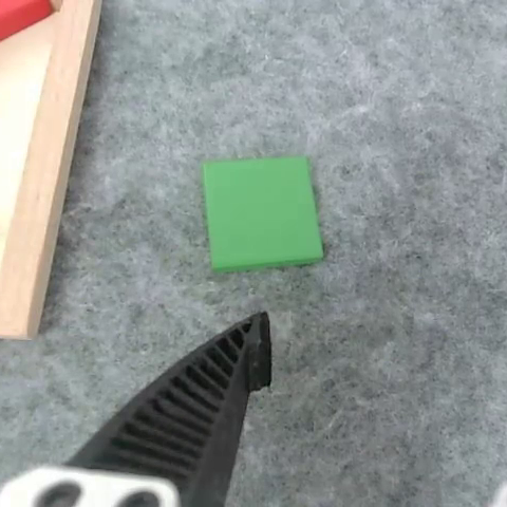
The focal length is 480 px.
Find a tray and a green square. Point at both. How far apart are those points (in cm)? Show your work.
Tray: pixel (26, 211), depth ≈ 14.4 cm
Green square: pixel (261, 211), depth ≈ 15.6 cm
Difference in the image plane ≈ 6.9 cm
Depth difference = 15.6 - 14.4 = 1.2 cm
Total distance = √(difference in the image plane² + depth difference²) = √(6.9² + 1.2²) = 7.0 cm
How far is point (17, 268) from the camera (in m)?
0.141
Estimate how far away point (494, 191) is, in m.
0.182
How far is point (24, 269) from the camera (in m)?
0.141
